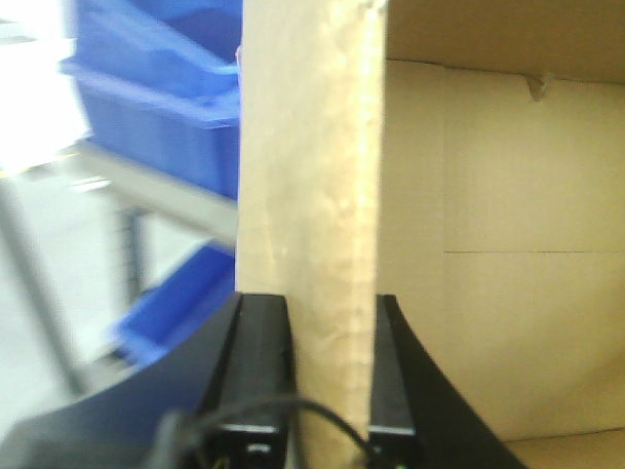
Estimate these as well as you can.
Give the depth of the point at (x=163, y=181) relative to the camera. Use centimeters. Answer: Maybe 80 centimeters.
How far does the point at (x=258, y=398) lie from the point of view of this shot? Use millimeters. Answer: Somewhere near 79 millimeters.
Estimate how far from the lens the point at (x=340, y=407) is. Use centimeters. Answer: 8 centimeters or so.
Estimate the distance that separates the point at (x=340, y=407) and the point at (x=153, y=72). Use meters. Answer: Just about 0.71 meters.
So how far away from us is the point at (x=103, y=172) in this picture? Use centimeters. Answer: Estimated at 89 centimeters.
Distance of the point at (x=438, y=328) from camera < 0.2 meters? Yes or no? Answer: No.
